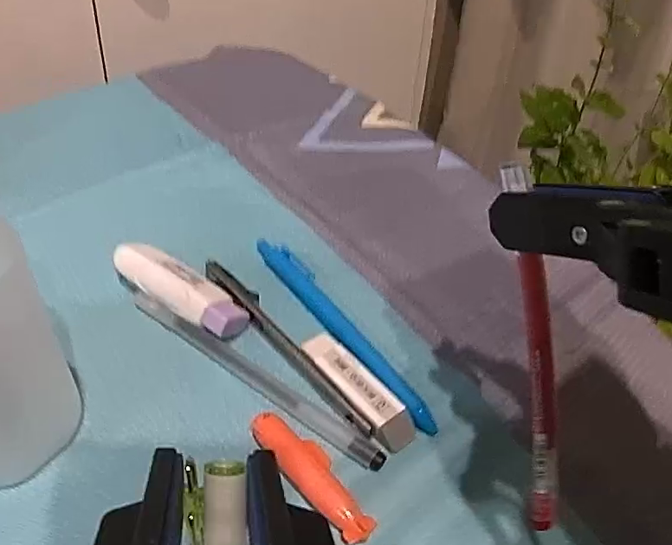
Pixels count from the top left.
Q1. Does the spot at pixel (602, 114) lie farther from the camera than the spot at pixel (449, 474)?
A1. yes

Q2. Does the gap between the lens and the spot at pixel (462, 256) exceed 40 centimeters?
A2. no

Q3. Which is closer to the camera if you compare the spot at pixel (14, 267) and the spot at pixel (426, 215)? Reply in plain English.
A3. The spot at pixel (14, 267) sits closer.

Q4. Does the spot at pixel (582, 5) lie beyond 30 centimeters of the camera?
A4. yes

